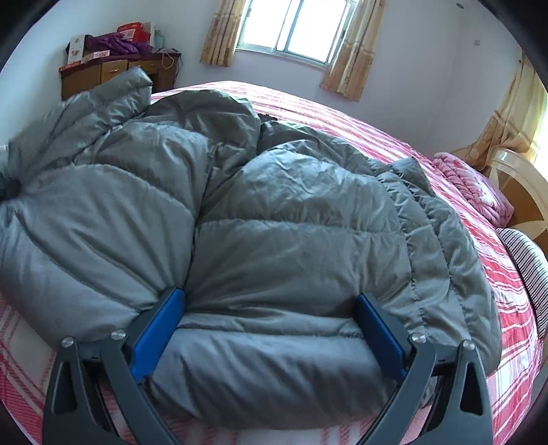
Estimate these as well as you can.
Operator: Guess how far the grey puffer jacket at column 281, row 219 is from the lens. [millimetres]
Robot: 121 mm
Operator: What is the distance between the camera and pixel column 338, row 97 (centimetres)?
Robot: 162.8 cm
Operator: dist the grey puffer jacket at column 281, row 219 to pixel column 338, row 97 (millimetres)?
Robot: 2102 mm
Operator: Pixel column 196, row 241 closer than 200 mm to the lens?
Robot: yep
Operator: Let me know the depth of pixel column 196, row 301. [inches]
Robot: 4.1 in
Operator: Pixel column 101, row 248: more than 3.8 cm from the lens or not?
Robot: yep
